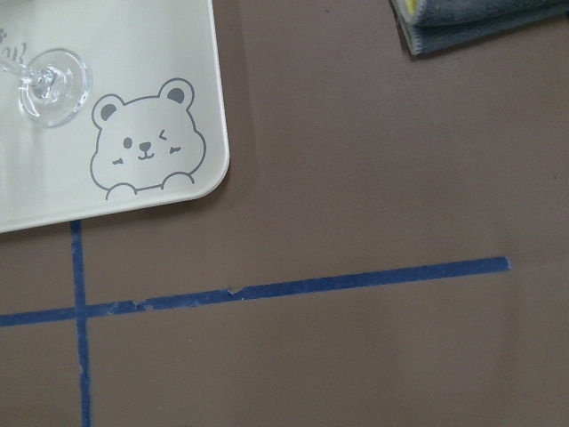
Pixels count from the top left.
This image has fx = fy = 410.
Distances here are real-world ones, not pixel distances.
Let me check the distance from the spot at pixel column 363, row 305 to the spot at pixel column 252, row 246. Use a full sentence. As the crow flies, the spot at pixel column 363, row 305 to the spot at pixel column 252, row 246 is 0.092 m.
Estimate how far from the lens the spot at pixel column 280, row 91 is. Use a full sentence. The camera is separated from the spot at pixel column 280, row 91 by 0.321 m.
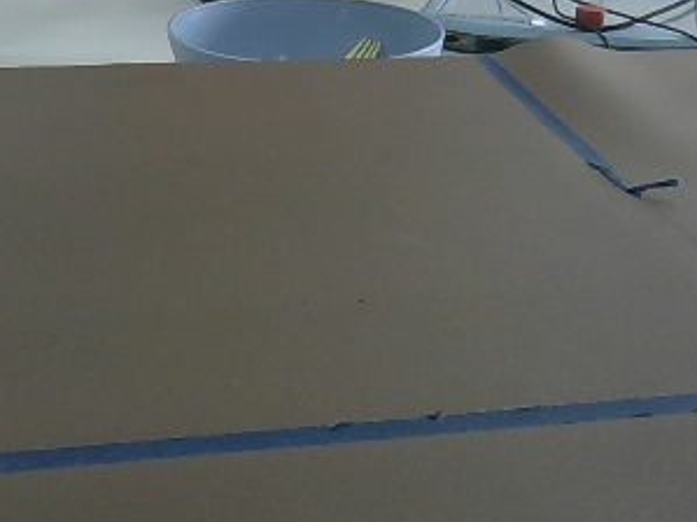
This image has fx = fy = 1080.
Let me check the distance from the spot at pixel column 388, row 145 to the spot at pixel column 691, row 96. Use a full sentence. As the crow flies, the spot at pixel column 388, row 145 to the spot at pixel column 691, row 96 is 0.203 m.
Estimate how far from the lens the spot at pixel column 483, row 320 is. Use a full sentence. The camera is separated from the spot at pixel column 483, row 320 by 0.391 m.
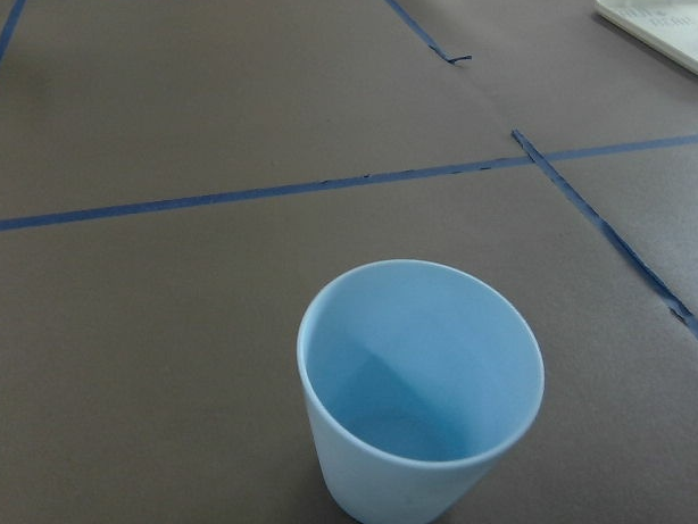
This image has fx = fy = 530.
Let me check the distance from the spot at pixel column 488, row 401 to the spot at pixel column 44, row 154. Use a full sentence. As the crow flies, the spot at pixel column 488, row 401 to the spot at pixel column 44, row 154 is 0.338 m.
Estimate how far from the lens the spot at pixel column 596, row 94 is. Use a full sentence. The camera is separated from the spot at pixel column 596, row 94 by 0.480 m.
